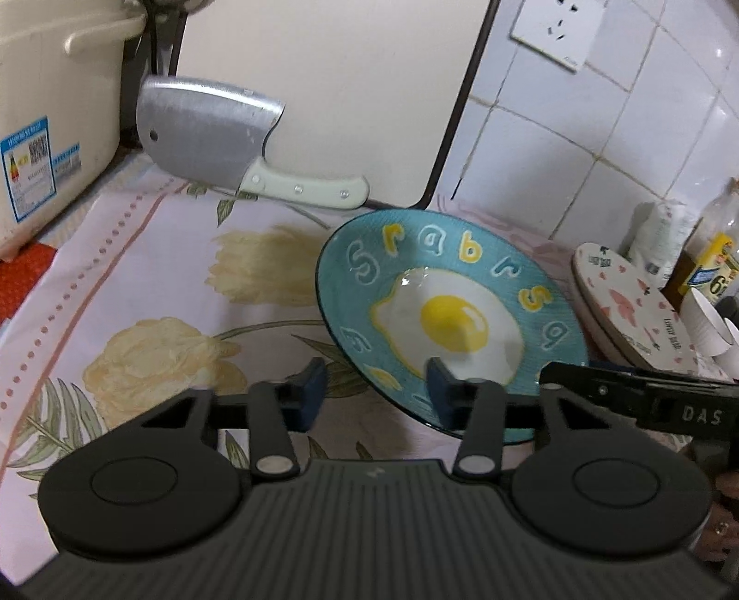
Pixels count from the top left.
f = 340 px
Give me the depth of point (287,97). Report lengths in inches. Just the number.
10.5

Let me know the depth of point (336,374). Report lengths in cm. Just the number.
19.6

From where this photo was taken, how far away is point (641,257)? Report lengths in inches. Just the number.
15.0

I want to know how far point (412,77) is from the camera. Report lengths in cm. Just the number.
25.8

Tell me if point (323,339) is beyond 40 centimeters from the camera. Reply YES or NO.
NO

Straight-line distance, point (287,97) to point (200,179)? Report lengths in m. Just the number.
0.111

